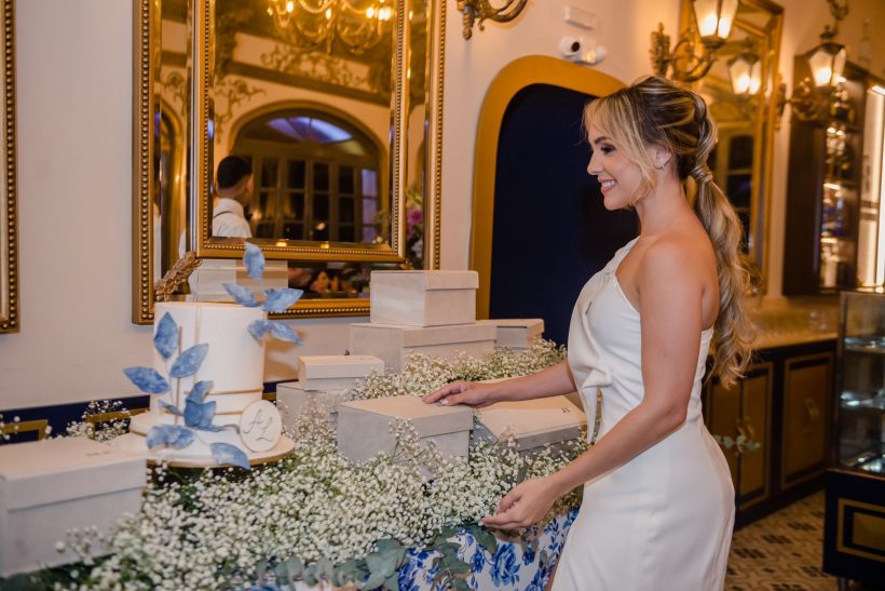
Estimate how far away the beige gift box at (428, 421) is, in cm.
182.2
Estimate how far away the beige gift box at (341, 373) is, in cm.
206.4
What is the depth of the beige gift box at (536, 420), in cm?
212.1
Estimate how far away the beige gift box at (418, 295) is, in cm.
240.4
